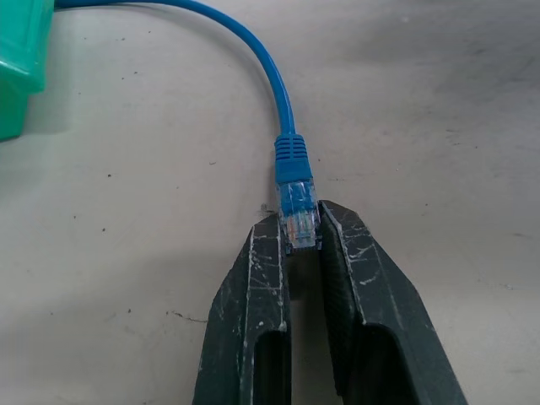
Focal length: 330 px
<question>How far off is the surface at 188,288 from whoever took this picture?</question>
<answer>9.4 centimeters</answer>
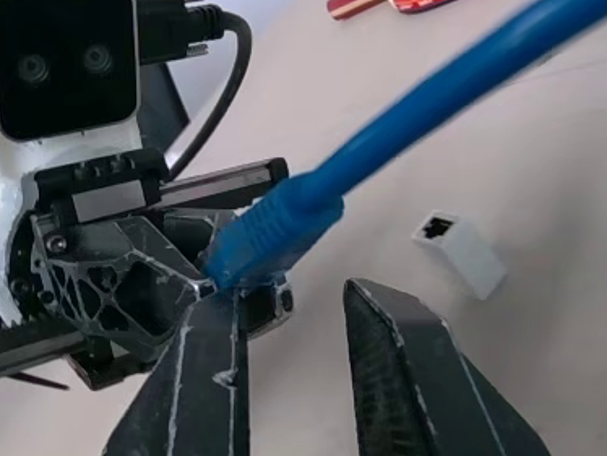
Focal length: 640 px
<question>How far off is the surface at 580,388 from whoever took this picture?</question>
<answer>21.0 centimeters</answer>
